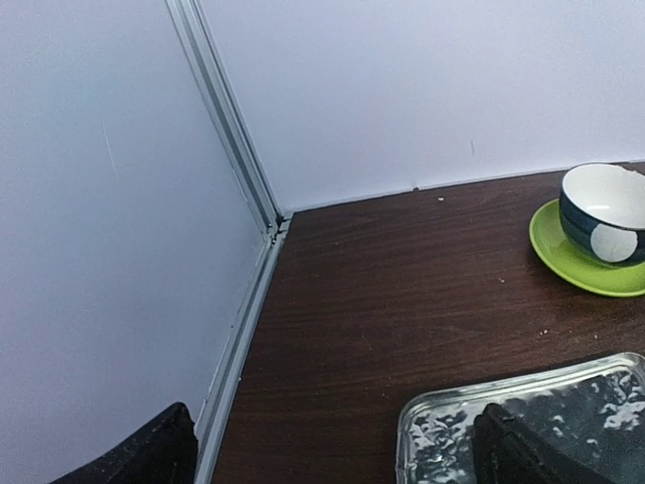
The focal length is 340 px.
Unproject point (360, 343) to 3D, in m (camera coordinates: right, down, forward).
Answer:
(0.024, 0.075, 0.273)

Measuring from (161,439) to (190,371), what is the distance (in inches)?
9.44

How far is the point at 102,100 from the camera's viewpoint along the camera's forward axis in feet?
0.738

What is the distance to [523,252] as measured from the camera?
0.977 ft

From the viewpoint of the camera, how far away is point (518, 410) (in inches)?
7.22

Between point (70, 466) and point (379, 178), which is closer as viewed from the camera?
point (70, 466)

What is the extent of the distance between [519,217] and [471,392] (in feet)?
0.743

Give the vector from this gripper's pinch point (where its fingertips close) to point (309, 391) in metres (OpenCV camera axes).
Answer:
(-0.017, 0.055, 0.154)

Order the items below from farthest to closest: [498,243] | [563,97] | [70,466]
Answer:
[563,97] > [498,243] > [70,466]

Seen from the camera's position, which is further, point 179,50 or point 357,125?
point 357,125

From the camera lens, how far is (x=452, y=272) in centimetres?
30.7

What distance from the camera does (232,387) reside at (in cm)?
26.7

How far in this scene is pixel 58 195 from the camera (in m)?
0.182

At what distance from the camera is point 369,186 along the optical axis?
0.482 meters

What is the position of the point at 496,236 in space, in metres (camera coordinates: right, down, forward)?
(0.174, -0.017, 0.328)

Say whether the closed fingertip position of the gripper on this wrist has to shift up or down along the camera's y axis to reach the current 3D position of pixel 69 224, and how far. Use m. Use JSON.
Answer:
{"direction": "up", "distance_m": 0.072}

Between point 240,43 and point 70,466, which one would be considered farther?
point 240,43

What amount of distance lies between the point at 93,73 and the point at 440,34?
1.258 ft

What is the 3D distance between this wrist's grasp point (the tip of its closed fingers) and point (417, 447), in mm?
129

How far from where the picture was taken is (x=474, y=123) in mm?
408

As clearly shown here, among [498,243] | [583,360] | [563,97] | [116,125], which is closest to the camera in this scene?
[583,360]

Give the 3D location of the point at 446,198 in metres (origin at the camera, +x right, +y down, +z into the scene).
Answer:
(0.148, -0.069, 0.412)

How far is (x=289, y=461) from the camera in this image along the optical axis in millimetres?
203

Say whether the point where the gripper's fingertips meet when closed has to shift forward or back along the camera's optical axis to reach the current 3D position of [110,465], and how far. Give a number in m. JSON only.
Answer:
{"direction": "back", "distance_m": 0.038}

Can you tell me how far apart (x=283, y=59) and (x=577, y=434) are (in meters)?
0.483

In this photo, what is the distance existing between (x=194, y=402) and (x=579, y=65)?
2.019 ft

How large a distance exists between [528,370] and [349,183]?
1.158 feet
